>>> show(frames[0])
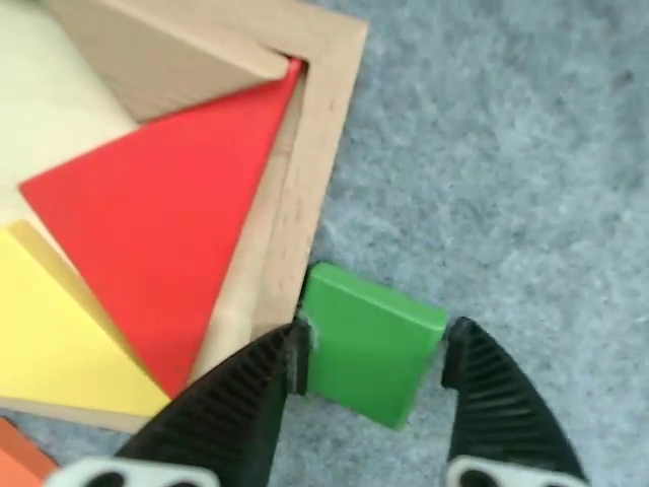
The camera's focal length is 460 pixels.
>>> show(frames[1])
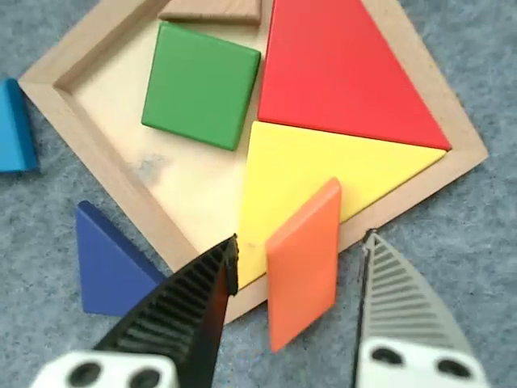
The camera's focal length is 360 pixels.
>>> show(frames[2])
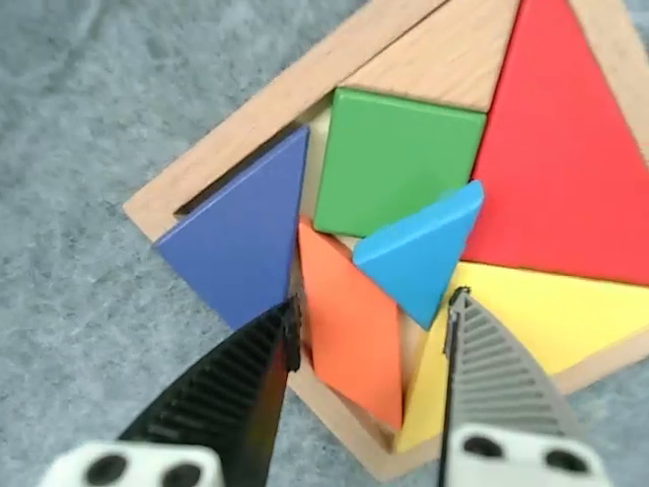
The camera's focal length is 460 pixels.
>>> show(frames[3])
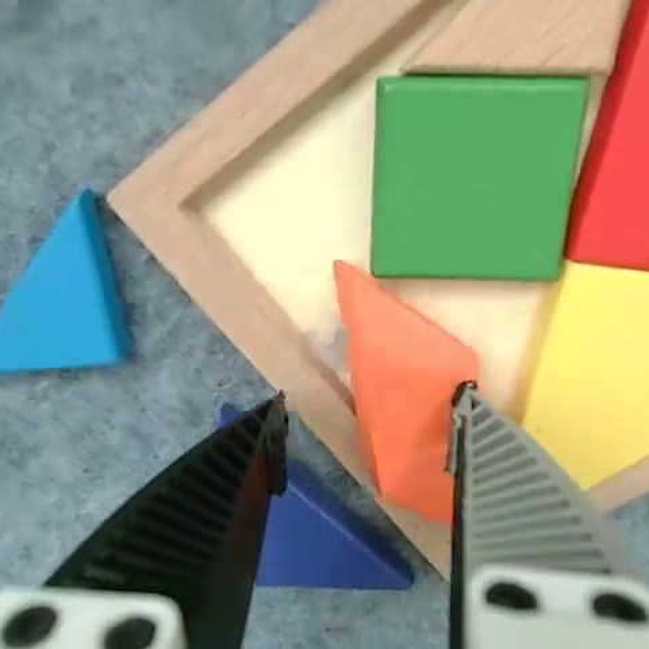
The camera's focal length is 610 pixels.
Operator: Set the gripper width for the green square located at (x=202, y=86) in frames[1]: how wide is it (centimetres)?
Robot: 3.5 centimeters
